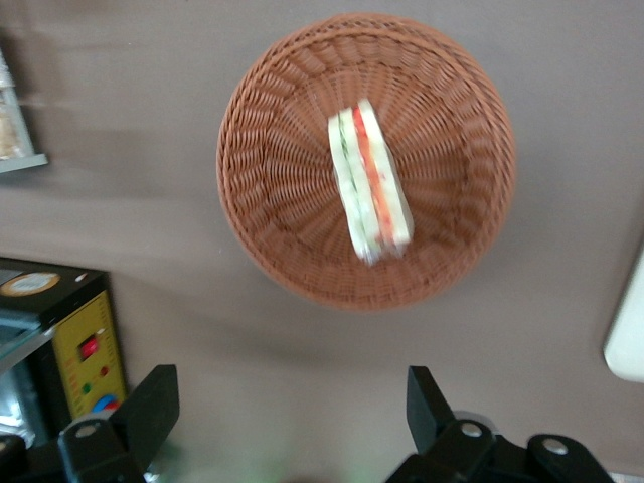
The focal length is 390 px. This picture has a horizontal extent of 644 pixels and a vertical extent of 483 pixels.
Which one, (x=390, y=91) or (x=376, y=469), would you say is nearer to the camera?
(x=390, y=91)

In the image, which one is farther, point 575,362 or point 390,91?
point 575,362

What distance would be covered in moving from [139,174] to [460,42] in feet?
1.282

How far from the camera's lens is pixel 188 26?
0.409 meters

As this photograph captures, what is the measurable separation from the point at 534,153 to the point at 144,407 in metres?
0.417

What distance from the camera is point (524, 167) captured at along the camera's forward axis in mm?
406

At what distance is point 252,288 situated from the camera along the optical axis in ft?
1.694

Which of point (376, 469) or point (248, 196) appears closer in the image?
point (248, 196)

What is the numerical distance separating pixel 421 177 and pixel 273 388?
1.216ft

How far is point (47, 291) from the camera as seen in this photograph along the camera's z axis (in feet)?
1.570

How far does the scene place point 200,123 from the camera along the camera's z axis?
1.460 feet

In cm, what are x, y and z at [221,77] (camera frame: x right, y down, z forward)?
(-11.2, -18.4, 42.3)

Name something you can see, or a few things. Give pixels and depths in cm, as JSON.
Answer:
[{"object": "sandwich", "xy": [369, 181], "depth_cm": 34.9}, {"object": "basket", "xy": [264, 252], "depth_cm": 44.2}]

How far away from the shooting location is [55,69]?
0.449 meters

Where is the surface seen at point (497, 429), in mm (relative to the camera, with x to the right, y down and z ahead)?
(239, 252, 535)

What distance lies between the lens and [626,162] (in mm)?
390

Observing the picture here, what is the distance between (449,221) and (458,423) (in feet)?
1.114

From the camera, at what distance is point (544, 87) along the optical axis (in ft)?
1.235
